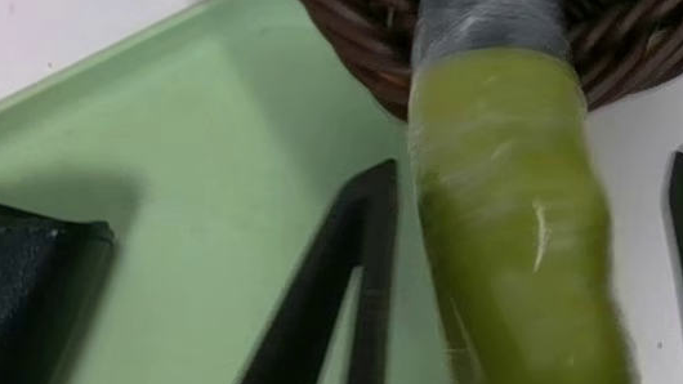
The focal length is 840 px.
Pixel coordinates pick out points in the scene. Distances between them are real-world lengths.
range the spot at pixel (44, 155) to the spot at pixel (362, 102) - 4 inches.
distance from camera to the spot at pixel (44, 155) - 10 inches.
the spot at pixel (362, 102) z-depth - 10 inches.
